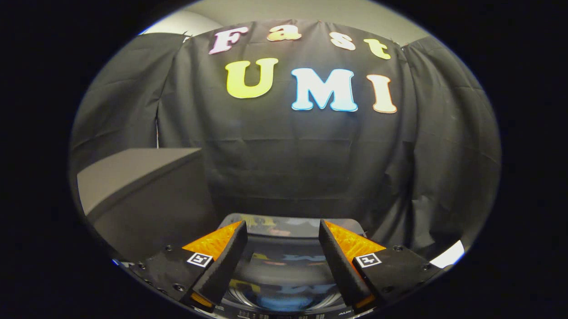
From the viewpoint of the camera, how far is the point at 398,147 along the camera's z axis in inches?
27.36

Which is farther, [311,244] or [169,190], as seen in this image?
[311,244]

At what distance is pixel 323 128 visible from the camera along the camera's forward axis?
733mm

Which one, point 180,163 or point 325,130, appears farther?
point 325,130

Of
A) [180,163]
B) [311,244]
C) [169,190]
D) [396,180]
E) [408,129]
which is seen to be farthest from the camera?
[396,180]

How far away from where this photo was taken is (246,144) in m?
0.80

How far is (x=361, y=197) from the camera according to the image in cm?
79.9

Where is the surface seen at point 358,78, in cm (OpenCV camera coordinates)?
(41.3, -53.5, 63.7)

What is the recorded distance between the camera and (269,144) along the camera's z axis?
790mm

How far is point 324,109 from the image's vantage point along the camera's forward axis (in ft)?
2.32

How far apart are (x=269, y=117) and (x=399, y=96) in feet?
2.67

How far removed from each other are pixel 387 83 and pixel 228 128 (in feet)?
3.26

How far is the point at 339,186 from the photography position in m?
0.80

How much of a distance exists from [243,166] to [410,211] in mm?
1064

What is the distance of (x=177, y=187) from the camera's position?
216mm

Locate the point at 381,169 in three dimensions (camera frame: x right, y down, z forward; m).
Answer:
(0.569, 0.058, 0.739)

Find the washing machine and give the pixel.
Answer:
(283, 277)

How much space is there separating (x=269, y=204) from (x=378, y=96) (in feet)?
3.21
